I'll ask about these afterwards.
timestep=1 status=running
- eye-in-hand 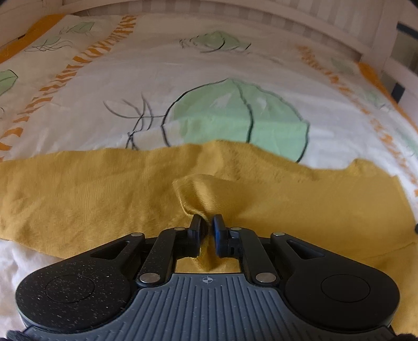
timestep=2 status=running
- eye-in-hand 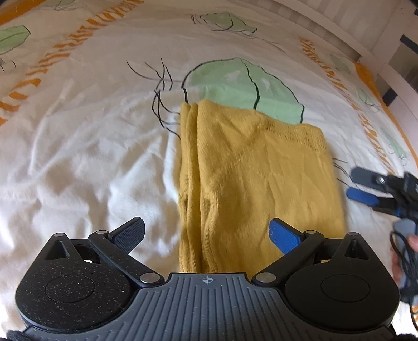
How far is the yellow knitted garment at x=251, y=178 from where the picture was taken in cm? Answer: 19.9 centimetres or so.
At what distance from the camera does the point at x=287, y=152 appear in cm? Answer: 23.4 centimetres or so.
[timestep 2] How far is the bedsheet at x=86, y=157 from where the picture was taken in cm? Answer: Maybe 17.4 centimetres.
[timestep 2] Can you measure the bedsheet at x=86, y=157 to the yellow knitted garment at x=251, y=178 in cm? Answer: About 17.5 centimetres apart.
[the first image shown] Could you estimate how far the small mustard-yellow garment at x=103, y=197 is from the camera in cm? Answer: Roughly 16.7 centimetres from the viewpoint.
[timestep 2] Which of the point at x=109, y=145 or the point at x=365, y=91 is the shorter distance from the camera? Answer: The point at x=109, y=145 is closest.
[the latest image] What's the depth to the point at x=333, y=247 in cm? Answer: I'd estimate 8.2 centimetres.
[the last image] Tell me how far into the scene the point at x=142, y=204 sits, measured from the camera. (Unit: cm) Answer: Depth: 16.7 centimetres.
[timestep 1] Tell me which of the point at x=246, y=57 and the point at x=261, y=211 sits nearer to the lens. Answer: The nearer one is the point at x=261, y=211.
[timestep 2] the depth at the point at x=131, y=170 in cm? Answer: About 18.4 centimetres.
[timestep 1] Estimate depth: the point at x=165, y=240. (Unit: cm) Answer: It's roughly 8.7 centimetres from the lens.
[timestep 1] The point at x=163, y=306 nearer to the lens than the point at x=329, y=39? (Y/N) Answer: Y
